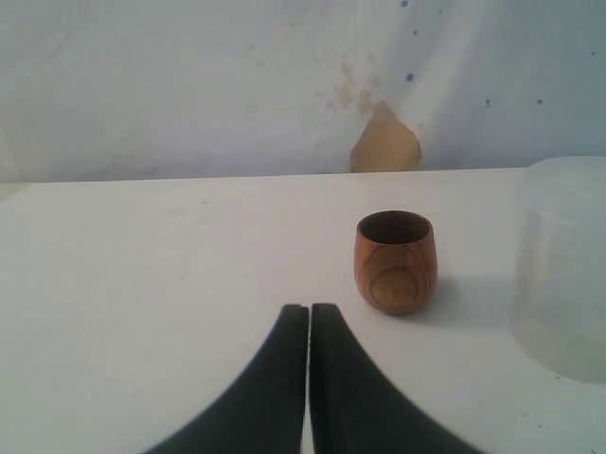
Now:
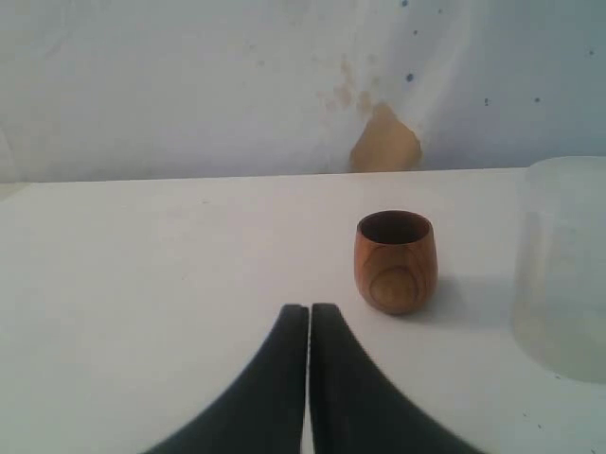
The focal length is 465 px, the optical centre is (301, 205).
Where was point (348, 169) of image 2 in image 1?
[348, 169]
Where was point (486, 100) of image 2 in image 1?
[486, 100]
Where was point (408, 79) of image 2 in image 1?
[408, 79]
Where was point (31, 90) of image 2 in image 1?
[31, 89]
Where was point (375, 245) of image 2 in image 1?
[375, 245]
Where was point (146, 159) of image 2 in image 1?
[146, 159]
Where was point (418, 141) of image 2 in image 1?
[418, 141]
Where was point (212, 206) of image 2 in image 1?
[212, 206]
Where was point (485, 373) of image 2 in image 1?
[485, 373]
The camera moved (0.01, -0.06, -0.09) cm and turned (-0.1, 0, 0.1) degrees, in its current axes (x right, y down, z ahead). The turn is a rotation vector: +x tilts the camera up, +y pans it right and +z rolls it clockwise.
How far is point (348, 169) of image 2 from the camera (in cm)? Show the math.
Same point in image 1: (348, 169)
Lens distortion: small
With the camera's turn undone = (348, 169) rotated by (0.1, 0, -0.1) degrees = (348, 168)
Shift in y = 168 − 169 = -1 px, too small to triangulate
Estimated depth ≈ 78.5 cm
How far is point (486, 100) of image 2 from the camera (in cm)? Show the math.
Same point in image 1: (486, 100)
Lens distortion: small
With the camera's turn undone = (486, 100) rotated by (0.1, 0, -0.1) degrees = (486, 99)
Shift in y = 99 − 100 = -1 px, too small to triangulate
Estimated depth ≈ 70.2 cm
